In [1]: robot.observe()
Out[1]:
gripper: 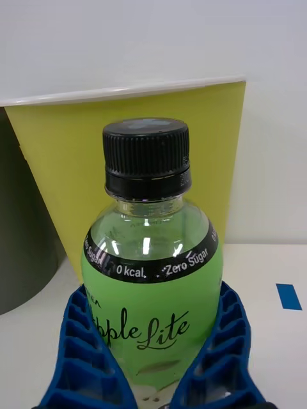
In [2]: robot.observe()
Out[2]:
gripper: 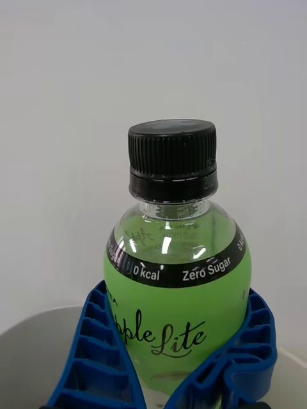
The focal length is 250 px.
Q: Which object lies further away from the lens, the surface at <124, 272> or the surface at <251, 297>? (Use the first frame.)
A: The surface at <251, 297>.
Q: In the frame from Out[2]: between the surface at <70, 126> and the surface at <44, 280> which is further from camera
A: That's the surface at <44, 280>.
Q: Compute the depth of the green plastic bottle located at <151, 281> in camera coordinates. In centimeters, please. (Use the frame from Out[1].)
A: Depth: 9 centimetres.
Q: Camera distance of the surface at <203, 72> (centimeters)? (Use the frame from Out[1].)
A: That's 29 centimetres.
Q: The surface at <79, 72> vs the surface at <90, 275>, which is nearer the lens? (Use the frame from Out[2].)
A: Looks like the surface at <79, 72>.
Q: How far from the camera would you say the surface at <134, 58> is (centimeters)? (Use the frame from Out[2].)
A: Maybe 28 centimetres.
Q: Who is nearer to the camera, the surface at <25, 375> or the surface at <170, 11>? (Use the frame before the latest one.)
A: It looks like the surface at <25, 375> is nearer.
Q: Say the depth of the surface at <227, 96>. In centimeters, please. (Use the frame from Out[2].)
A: Somewhere near 26 centimetres.
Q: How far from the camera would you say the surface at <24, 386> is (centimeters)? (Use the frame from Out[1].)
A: About 22 centimetres from the camera.
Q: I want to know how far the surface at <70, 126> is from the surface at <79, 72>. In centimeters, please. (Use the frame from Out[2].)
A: It's about 7 centimetres.
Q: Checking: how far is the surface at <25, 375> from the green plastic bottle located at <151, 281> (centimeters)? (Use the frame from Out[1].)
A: Close to 22 centimetres.
